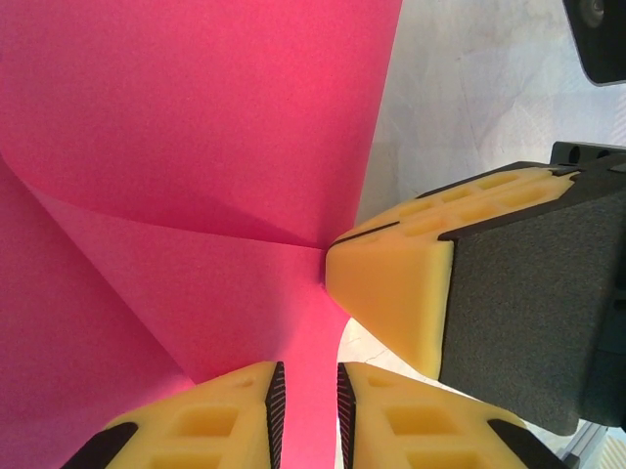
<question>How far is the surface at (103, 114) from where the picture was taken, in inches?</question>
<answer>3.0 inches.</answer>
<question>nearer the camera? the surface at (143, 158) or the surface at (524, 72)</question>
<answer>The surface at (143, 158).</answer>
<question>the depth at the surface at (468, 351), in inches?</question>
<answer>3.4 inches.</answer>
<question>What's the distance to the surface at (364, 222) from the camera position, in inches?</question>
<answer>4.8 inches.</answer>
